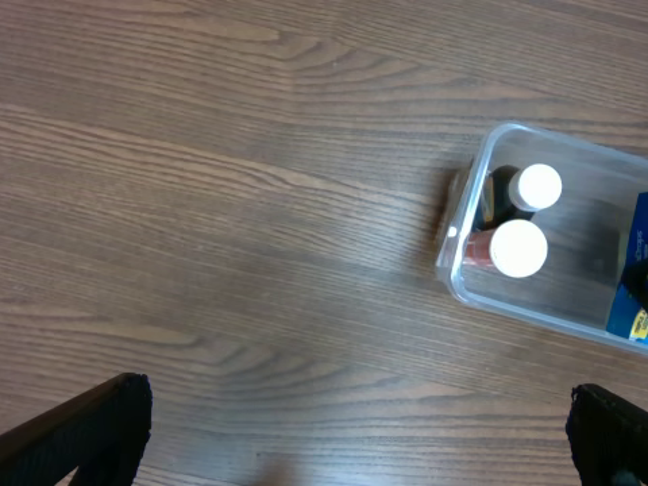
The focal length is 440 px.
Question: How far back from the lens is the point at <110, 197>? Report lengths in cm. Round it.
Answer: 40 cm.

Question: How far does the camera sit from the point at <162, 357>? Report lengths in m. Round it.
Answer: 0.40 m.

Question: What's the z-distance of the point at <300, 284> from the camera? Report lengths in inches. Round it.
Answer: 16 in.

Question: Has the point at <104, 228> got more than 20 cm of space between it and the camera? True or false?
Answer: True.

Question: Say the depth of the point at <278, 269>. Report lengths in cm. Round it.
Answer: 40 cm.

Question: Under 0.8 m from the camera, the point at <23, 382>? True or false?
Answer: True.

